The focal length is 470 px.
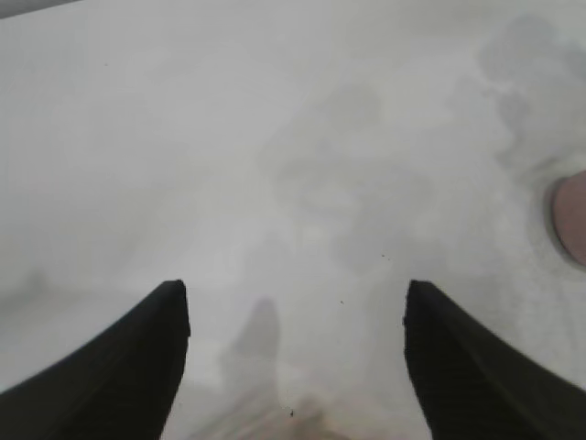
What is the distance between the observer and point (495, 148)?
1.069 ft

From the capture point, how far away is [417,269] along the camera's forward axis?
0.277m

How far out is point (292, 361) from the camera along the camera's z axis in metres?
0.240

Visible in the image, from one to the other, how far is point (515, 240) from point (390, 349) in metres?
0.114

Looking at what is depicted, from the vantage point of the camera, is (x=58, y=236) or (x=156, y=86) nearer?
(x=58, y=236)

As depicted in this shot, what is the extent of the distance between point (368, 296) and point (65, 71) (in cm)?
20.6

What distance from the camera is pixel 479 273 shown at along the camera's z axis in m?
0.287

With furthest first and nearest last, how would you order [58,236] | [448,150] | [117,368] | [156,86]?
[448,150], [156,86], [58,236], [117,368]

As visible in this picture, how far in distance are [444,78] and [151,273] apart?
0.237 metres

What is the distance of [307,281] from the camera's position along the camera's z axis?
25.6 centimetres

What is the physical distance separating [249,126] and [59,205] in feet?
0.359

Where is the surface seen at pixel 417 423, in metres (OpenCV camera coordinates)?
(0.062, 0.112, 0.248)

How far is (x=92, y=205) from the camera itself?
0.239 meters

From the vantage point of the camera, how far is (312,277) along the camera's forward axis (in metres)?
0.257

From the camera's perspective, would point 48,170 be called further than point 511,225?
No

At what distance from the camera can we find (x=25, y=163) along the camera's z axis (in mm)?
236

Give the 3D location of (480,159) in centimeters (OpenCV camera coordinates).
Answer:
(12.2, -3.3, 31.9)

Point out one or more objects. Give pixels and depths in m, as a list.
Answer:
- peach (572, 217): 0.296 m
